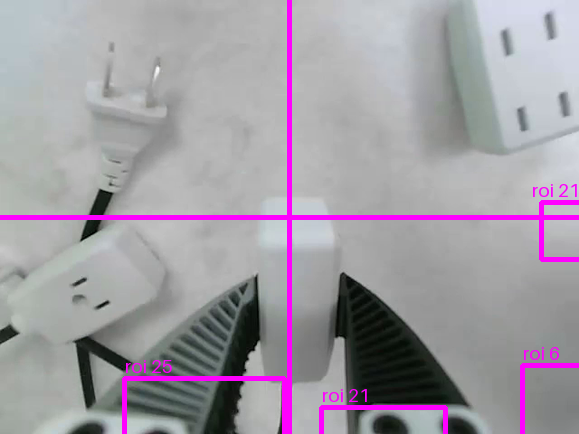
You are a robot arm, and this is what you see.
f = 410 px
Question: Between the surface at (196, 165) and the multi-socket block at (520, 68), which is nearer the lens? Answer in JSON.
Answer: {"value": "multi-socket block at (520, 68)"}

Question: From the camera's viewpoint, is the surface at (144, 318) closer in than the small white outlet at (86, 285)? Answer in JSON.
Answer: {"value": false}

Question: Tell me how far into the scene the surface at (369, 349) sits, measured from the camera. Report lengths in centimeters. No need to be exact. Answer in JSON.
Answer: {"value_cm": 10}

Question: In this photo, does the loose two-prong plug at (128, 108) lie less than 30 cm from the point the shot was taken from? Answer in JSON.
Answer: {"value": true}

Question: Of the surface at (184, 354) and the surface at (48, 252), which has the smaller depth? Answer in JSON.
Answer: {"value": "surface at (184, 354)"}

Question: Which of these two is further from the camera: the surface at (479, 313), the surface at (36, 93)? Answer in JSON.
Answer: {"value": "surface at (479, 313)"}

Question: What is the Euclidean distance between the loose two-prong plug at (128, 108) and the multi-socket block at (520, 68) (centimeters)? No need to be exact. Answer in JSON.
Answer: {"value_cm": 11}

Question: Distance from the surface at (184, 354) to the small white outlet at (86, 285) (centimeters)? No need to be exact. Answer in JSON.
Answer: {"value_cm": 6}

